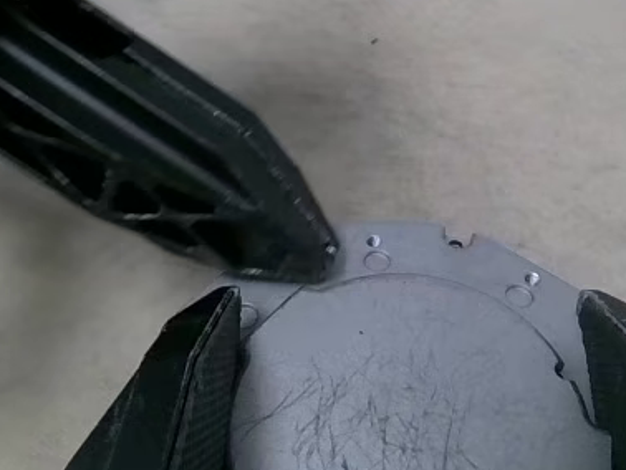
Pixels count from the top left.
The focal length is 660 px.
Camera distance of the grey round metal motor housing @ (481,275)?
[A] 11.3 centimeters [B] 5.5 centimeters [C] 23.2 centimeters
A
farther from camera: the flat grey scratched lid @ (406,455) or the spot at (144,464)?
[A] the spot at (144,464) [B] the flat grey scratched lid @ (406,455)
B
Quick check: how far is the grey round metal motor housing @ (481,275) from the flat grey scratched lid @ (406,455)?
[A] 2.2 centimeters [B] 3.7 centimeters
B
